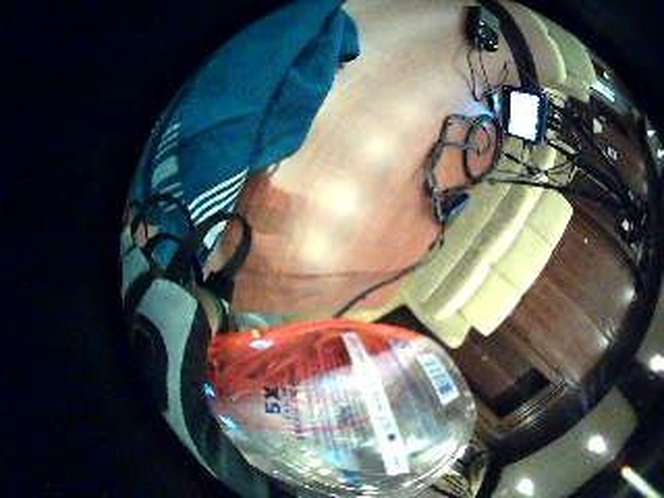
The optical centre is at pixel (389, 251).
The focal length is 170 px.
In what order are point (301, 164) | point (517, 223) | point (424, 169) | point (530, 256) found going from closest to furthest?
point (301, 164)
point (424, 169)
point (517, 223)
point (530, 256)

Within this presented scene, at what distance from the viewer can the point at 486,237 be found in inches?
36.34

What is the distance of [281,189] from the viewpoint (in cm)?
14.2

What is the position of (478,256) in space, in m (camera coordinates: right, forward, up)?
(0.536, 0.938, -0.032)

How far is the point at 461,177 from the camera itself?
30.1 centimetres

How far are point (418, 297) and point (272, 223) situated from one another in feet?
3.247

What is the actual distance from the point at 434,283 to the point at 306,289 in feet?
2.854

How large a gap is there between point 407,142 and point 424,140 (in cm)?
3.0

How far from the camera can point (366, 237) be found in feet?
0.816

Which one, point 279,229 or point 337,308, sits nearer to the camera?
point 279,229

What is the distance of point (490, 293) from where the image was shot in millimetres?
1335

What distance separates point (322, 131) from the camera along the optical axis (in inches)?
5.17

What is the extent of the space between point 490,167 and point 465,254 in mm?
715

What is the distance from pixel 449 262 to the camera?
3.176 feet

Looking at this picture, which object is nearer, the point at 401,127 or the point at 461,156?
the point at 401,127

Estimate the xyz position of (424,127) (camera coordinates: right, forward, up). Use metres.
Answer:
(0.047, 0.188, 0.167)

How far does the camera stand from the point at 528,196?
2.652 feet

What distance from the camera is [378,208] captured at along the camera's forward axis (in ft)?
0.759

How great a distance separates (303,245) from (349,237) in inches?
2.52

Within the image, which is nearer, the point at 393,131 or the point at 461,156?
the point at 393,131

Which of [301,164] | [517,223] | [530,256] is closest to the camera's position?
[301,164]

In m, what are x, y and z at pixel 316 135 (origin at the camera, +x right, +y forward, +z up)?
(-0.071, 0.131, 0.113)

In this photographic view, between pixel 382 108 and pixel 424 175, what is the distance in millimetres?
122
